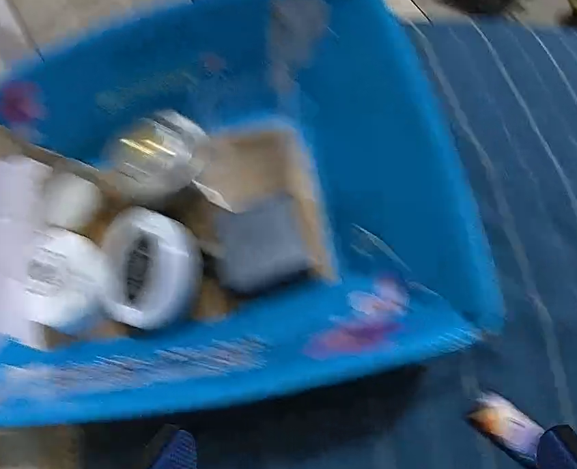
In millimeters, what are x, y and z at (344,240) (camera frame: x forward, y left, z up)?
(255, -34, -4)

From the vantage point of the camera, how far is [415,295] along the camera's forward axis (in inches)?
7.35

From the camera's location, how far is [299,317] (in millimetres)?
224

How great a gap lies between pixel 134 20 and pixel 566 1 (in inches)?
81.06

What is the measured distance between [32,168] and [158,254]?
17.9cm

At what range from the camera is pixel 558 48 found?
1.147ft

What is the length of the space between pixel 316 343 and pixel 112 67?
24.9cm

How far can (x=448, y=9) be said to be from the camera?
1.41m

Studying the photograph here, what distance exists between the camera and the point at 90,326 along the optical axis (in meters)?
0.27

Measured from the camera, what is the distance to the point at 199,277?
278 millimetres

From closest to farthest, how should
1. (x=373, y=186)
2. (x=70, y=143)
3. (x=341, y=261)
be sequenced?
(x=373, y=186) < (x=341, y=261) < (x=70, y=143)

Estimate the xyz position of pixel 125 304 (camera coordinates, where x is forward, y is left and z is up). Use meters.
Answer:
(0.246, 0.103, -0.040)

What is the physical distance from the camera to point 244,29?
0.27m

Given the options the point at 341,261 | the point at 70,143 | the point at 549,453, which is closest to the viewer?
the point at 549,453

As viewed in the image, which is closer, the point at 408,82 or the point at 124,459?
the point at 408,82

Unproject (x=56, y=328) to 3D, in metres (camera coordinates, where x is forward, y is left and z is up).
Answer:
(0.253, 0.164, -0.057)

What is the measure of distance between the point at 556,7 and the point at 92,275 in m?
2.05

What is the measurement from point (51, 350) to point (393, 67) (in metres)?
0.29

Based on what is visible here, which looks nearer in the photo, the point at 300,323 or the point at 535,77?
the point at 300,323

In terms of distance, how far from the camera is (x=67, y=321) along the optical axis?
0.824 ft

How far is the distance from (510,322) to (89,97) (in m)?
0.35

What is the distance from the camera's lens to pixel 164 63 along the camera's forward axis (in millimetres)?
282
